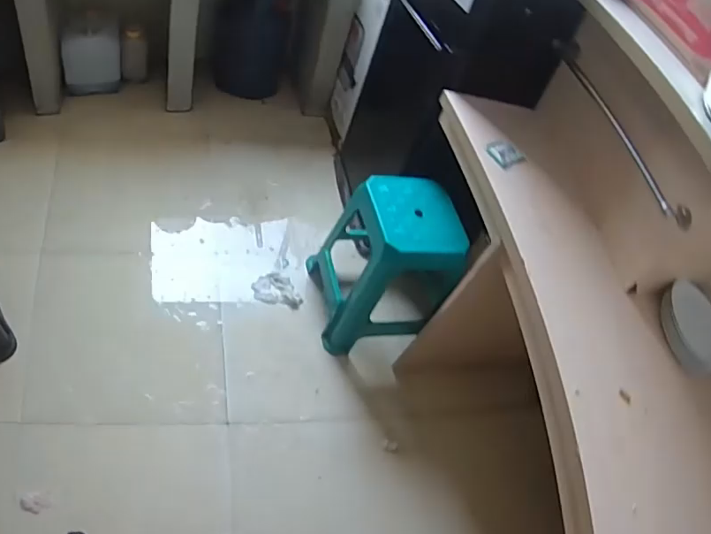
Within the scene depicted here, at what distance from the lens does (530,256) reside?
1.122 meters

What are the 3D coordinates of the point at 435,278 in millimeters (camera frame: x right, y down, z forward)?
(247, 29, 1660)

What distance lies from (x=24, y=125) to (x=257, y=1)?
3.453 ft

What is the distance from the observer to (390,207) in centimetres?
146.2

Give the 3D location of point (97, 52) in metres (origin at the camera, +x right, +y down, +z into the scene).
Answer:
(-1.019, -0.952, 1.997)

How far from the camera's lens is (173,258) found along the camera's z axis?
1.708m

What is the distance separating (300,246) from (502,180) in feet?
2.873

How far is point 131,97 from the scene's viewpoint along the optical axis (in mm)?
2213

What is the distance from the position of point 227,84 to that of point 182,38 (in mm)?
393

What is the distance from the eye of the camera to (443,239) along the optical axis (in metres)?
1.459

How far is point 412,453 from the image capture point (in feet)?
5.030

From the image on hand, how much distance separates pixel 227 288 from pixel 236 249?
0.165 metres

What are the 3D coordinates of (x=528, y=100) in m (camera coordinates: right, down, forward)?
(0.528, -0.481, 1.484)

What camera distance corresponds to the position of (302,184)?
6.879 ft

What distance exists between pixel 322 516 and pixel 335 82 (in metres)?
1.640

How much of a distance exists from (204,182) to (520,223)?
122.3 centimetres

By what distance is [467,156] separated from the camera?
1.320m

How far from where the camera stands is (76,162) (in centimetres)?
183.9
